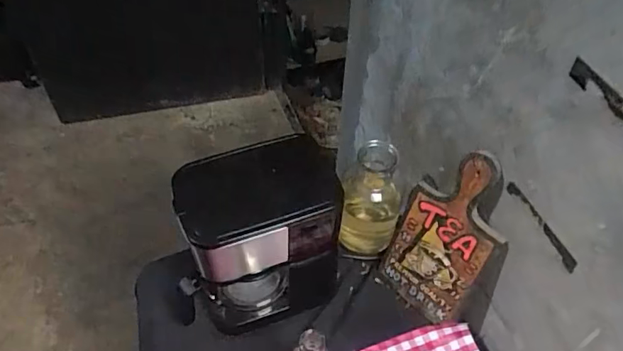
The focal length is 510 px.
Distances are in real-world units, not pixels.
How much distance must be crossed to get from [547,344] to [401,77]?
1.533 feet

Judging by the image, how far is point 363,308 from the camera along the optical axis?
825mm

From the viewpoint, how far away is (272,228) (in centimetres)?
59.1

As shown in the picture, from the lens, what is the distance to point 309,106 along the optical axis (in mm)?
2528

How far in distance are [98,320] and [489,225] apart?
1267 millimetres

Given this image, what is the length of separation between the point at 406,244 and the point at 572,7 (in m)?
0.409

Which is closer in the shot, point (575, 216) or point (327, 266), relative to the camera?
point (575, 216)

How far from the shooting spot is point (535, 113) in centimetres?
56.9

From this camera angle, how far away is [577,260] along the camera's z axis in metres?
0.555

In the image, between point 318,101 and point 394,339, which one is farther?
point 318,101

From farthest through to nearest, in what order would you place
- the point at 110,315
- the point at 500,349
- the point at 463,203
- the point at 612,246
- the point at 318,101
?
the point at 318,101 > the point at 110,315 > the point at 500,349 > the point at 463,203 > the point at 612,246

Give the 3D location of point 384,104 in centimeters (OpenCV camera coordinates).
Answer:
(13.6, -13.2, 93.5)

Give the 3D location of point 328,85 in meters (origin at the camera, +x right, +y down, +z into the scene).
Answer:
(0.093, -0.478, 2.688)

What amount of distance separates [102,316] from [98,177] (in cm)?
60.3

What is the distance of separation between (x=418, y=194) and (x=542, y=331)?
23.6 cm

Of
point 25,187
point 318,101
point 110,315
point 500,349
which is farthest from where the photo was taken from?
point 318,101

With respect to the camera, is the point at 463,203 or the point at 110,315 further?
the point at 110,315

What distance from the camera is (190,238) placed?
57.5cm

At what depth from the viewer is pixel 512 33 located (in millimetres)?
578

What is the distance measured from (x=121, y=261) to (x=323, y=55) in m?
1.502

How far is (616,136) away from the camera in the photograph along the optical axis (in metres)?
0.468

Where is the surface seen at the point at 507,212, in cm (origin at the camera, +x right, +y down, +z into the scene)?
(25.2, 4.7, 64.9)

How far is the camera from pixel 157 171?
193.9 cm
